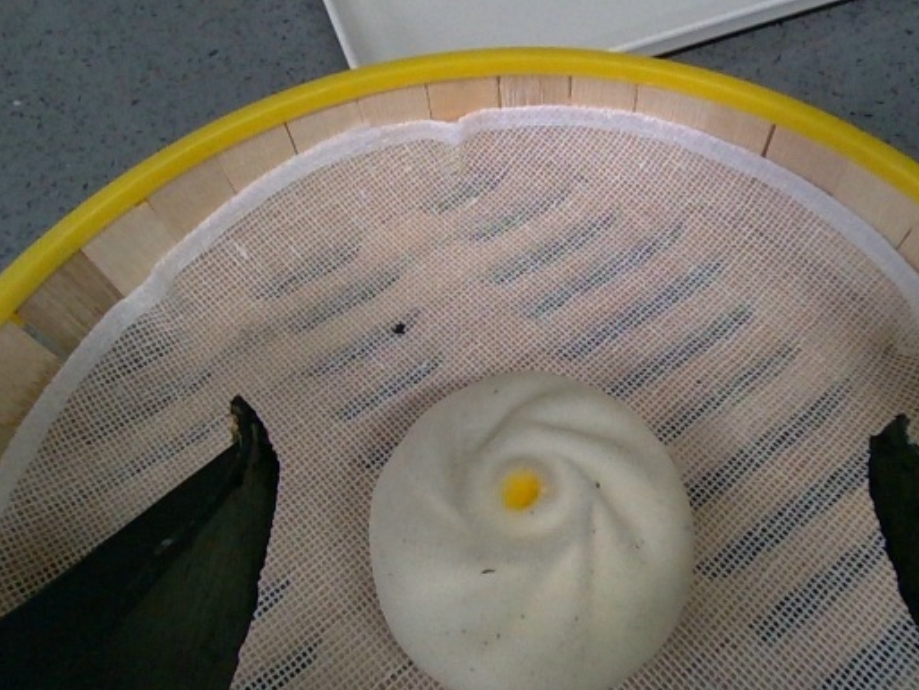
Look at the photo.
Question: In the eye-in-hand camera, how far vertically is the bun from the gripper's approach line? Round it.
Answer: down by 2 cm

